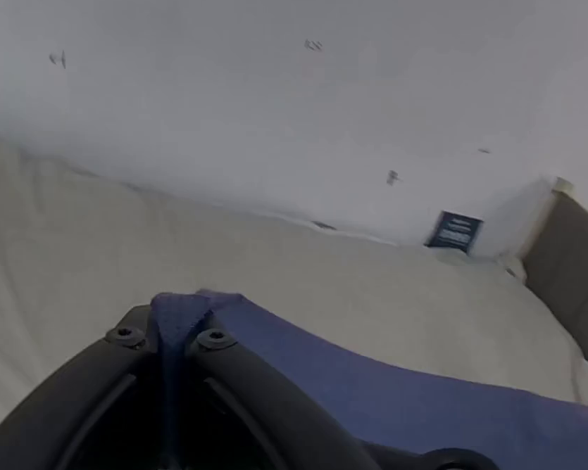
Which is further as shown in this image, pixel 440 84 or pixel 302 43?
pixel 440 84

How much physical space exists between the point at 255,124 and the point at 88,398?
1.012m

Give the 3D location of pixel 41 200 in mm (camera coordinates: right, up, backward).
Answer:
(-520, 52, -722)

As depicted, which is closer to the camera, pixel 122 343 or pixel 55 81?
pixel 122 343

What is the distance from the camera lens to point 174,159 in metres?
1.049

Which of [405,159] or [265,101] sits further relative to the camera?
[405,159]

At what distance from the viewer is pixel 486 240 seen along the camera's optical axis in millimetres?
1348

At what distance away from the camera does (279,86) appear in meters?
0.977

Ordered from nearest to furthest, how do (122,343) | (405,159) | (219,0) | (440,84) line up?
(122,343)
(219,0)
(440,84)
(405,159)

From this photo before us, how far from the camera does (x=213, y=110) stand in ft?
3.244

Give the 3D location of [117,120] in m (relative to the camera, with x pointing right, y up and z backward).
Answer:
(-0.468, 0.300, -0.968)

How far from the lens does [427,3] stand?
90.6 cm

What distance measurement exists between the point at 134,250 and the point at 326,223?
24.83 inches

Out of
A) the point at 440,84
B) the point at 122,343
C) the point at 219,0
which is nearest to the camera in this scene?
the point at 122,343

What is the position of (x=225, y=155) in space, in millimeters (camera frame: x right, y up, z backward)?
(-183, 214, -1062)

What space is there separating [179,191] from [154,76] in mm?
337

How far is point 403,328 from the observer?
0.838 meters

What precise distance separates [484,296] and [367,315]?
16.42 inches

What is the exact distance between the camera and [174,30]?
0.861 meters

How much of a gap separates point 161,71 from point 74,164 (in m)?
0.389

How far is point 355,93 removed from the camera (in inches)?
39.98

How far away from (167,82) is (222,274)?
51.9 cm

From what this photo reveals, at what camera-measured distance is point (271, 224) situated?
100.0 centimetres
